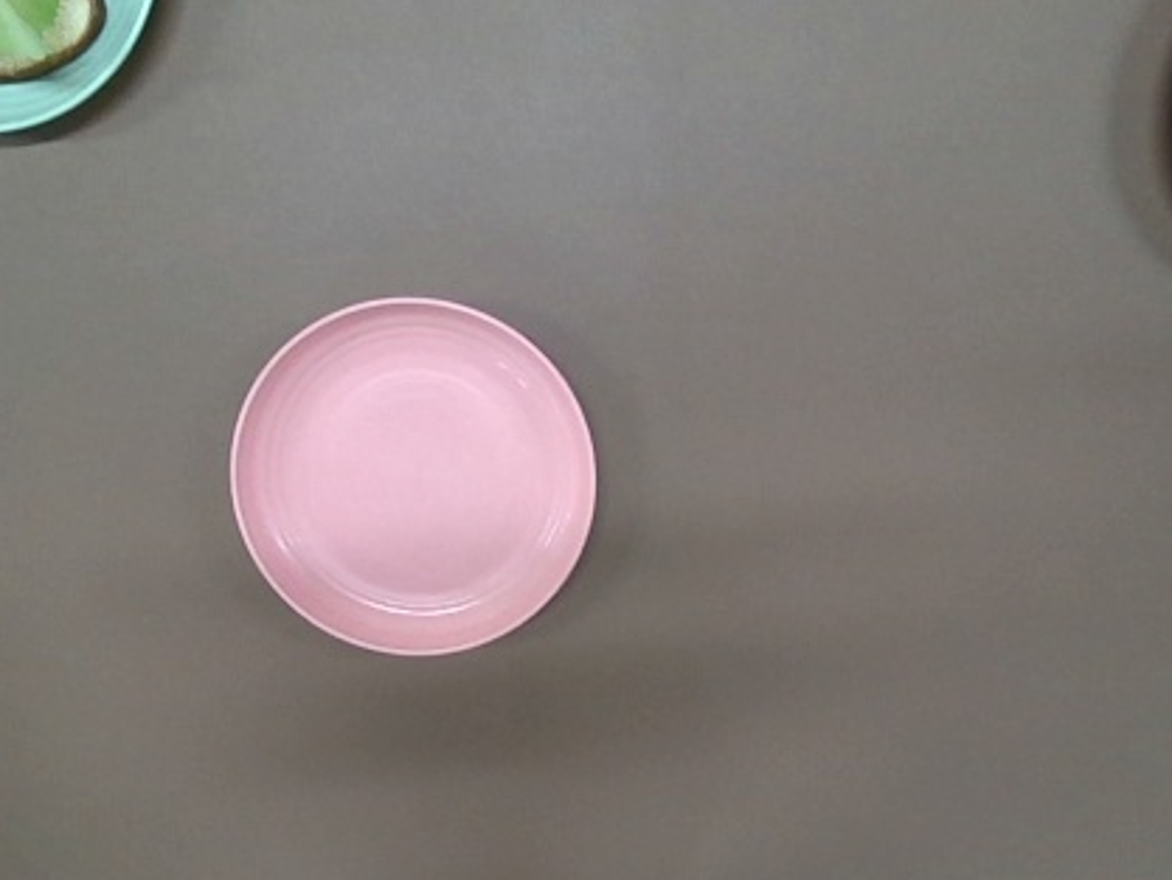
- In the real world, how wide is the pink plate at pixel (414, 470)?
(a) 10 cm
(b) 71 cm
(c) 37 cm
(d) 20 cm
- (d)
